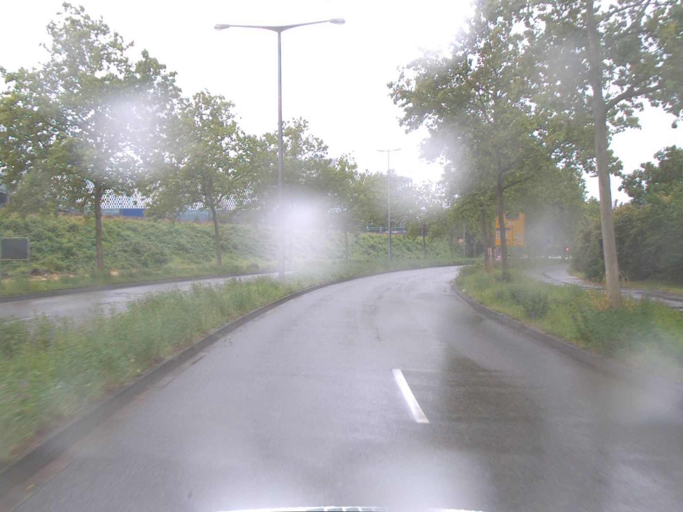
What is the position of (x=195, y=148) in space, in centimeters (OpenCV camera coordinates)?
(-908, -640, 4272)

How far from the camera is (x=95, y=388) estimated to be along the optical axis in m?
6.27

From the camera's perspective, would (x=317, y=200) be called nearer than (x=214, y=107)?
No

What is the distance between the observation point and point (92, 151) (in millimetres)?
26037

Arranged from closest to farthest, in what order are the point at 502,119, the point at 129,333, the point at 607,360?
the point at 129,333
the point at 607,360
the point at 502,119

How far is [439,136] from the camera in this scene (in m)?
27.2

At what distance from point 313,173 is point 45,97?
3897cm

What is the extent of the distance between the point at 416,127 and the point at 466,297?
7.55m

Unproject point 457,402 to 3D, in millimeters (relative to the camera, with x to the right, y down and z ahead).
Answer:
(1242, 1493, 7424)

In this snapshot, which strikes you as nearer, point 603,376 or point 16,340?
point 16,340

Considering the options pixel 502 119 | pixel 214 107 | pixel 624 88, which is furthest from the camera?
pixel 214 107

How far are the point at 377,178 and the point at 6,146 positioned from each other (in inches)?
2084

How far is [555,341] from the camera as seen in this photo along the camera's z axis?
12645 mm

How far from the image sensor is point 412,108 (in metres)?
28.0

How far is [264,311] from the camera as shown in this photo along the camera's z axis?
17.8m

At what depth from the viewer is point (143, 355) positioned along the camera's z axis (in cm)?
801

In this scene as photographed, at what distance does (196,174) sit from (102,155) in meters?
16.4

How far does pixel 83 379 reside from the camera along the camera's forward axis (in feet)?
19.6

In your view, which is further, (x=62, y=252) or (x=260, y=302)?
(x=62, y=252)

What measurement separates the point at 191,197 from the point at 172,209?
632 centimetres

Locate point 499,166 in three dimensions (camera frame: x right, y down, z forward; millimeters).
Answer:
(6527, -3530, 28680)

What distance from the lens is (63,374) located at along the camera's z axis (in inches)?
241

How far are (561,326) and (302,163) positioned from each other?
48.1 metres
